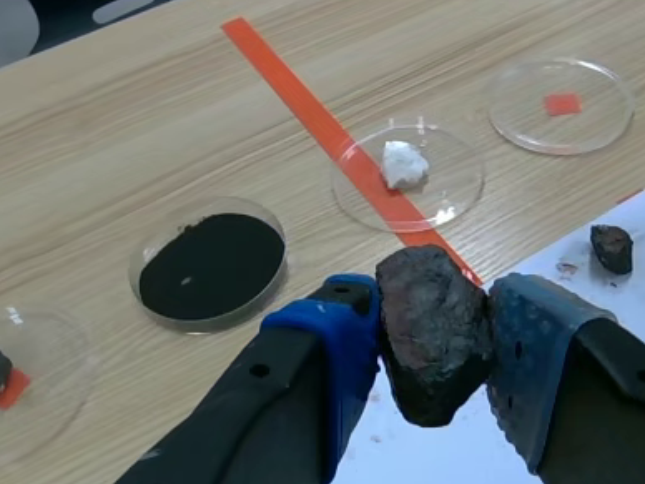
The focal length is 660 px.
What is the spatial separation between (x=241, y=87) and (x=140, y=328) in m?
0.203

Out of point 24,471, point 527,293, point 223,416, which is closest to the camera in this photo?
point 223,416

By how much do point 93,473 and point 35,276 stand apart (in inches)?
5.31

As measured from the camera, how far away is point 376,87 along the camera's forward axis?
0.454 meters

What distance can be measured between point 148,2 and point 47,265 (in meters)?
0.894

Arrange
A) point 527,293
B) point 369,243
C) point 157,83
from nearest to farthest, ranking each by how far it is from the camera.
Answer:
point 527,293 < point 369,243 < point 157,83

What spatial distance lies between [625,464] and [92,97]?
47.7cm

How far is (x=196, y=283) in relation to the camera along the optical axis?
1.175 ft

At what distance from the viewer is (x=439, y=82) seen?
1.469 ft

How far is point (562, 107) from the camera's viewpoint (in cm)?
41.5

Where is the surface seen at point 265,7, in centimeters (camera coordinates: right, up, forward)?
(-4.4, 18.4, 54.1)

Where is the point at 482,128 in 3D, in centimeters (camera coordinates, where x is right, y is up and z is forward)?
(10.1, 7.1, 41.2)

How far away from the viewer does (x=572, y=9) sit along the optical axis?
483 mm

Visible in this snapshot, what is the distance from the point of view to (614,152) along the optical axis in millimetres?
382

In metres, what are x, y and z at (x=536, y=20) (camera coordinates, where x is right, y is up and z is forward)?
(0.155, 0.160, 0.480)

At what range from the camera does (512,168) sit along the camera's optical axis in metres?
0.386

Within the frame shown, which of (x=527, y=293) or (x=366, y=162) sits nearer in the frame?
(x=527, y=293)

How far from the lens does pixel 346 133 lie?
427 millimetres

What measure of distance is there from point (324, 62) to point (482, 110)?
124 mm

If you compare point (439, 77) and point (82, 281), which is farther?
point (439, 77)

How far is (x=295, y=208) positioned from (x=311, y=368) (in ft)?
0.967

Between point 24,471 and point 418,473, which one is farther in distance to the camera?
point 24,471

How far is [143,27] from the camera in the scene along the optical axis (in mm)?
546
